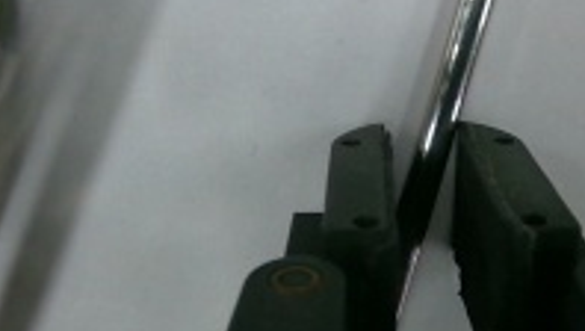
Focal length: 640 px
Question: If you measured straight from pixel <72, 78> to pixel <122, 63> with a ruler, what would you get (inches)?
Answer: Approximately 0.4in.

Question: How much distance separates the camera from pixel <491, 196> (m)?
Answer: The camera is 0.076m from pixel <491, 196>.

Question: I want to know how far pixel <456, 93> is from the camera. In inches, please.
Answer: Pixel <456, 93> sits about 4.1in away.

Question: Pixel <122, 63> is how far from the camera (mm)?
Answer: 111mm, roughly.

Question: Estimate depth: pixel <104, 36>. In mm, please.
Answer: 110mm or so.

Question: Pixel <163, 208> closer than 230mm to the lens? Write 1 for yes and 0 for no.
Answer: 1

